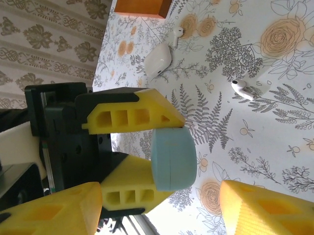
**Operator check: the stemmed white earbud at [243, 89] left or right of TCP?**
right

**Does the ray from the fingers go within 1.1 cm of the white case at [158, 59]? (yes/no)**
No

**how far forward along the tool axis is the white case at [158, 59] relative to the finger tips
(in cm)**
26.2

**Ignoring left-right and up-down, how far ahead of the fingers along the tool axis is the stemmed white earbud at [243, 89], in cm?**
14.2

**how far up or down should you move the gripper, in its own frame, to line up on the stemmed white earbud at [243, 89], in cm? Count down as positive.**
-0.8

